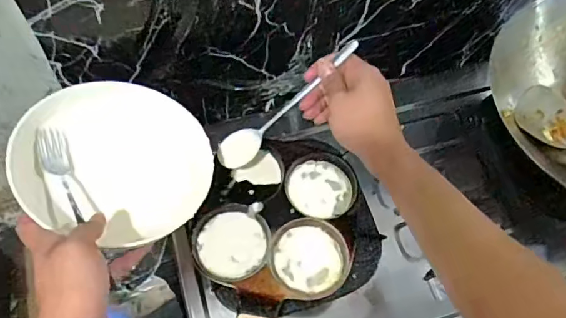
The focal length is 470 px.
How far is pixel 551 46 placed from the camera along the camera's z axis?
0.672 m

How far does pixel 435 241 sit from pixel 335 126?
0.467ft

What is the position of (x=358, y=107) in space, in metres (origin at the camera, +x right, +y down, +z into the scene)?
(0.072, -0.049, 0.450)

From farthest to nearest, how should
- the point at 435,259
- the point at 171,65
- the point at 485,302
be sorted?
the point at 171,65, the point at 435,259, the point at 485,302

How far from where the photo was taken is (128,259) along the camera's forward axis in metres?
0.455

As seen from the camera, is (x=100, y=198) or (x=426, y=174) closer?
(x=426, y=174)

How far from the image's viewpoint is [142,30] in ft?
1.659

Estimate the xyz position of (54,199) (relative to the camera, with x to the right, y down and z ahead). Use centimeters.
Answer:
(-22.5, 4.0, 46.8)

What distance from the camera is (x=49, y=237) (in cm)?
39.5

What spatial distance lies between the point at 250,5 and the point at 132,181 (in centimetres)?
23.1

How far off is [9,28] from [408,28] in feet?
1.547

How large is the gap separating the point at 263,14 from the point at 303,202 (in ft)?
0.750

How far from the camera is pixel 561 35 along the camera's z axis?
2.172ft

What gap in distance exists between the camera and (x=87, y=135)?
1.664 ft

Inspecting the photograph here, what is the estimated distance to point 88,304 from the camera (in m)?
0.353

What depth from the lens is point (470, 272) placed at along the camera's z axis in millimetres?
379

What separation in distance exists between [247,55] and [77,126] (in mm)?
219

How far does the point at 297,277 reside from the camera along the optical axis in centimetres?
53.6

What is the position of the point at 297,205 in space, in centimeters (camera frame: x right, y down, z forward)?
(1.7, 5.7, 58.3)

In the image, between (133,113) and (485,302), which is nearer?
(485,302)

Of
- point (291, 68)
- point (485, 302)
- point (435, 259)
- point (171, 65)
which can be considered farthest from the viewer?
point (291, 68)

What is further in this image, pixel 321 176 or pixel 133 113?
pixel 321 176

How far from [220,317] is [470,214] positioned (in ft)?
0.995
